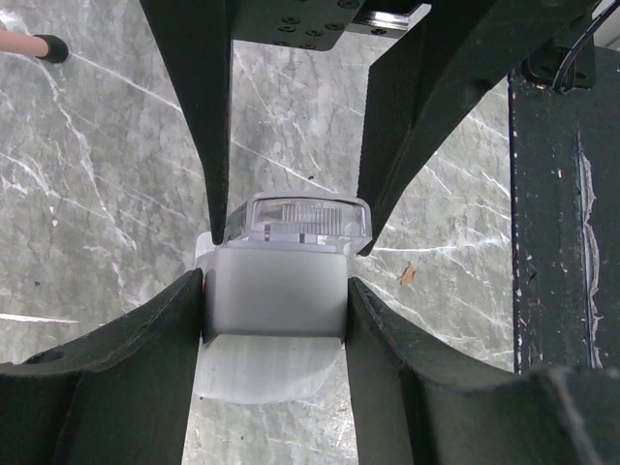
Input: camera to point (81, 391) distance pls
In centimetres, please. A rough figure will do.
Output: In camera coordinates, point (81, 391) has a depth of 6 cm.
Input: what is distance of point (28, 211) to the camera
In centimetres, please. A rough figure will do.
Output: Point (28, 211) lies at roughly 29 cm from the camera.
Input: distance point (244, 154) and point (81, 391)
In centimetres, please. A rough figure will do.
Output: The vector from point (244, 154) to point (81, 391) has a length of 29 cm.
